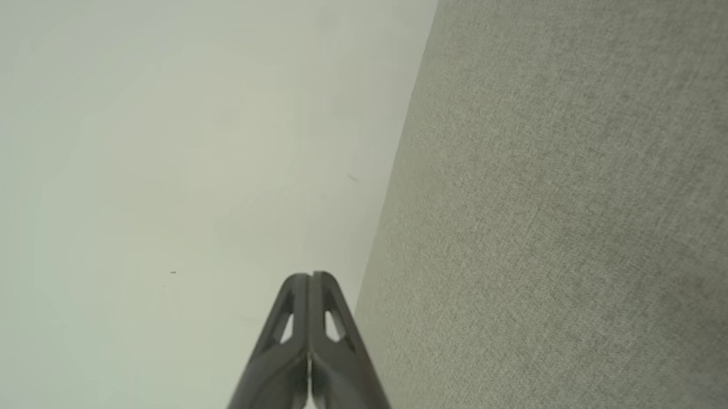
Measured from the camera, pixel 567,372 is 18.0 cm away.
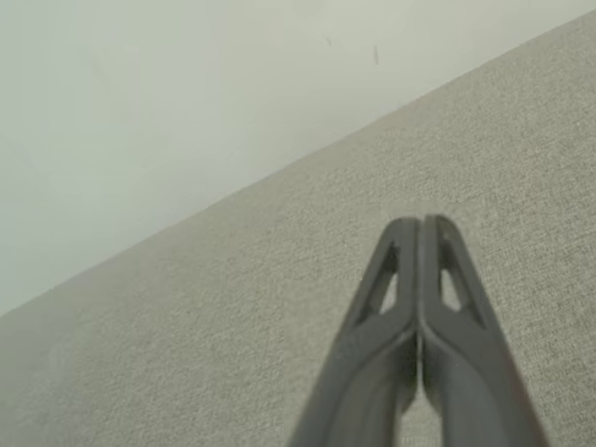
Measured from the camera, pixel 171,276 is 45.0 cm away.
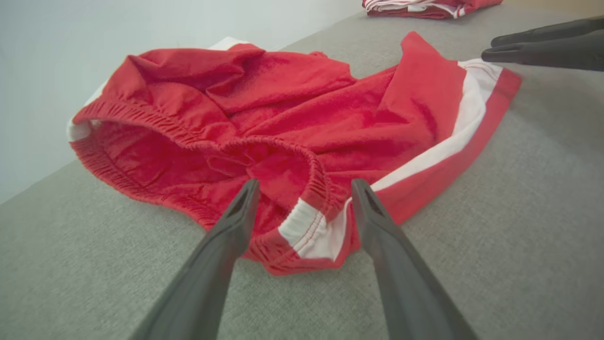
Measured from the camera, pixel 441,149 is 15.3 cm away.
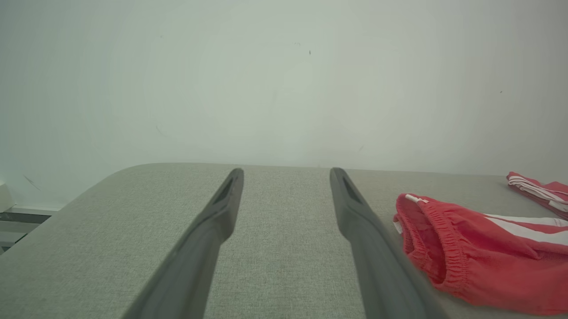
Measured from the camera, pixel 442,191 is 41.4 cm away.
